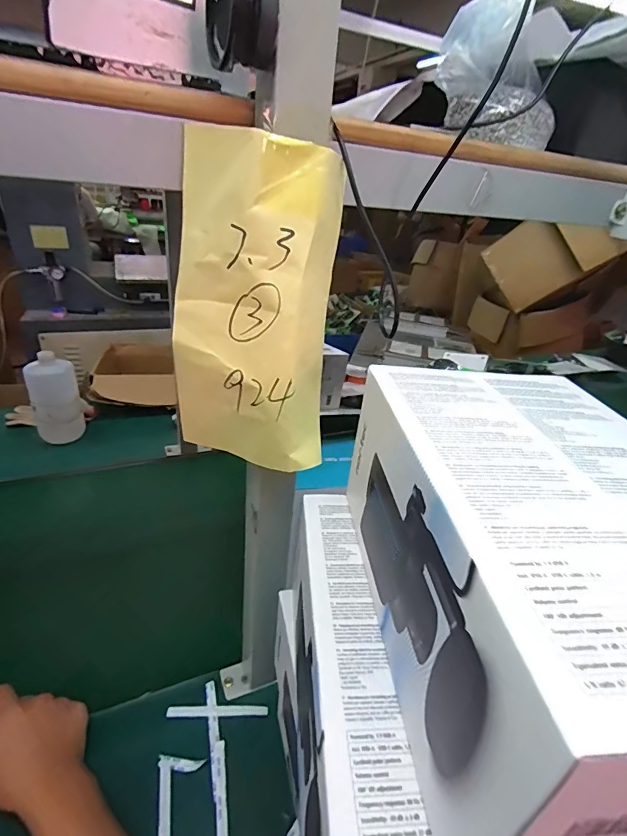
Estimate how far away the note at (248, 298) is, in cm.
30.9
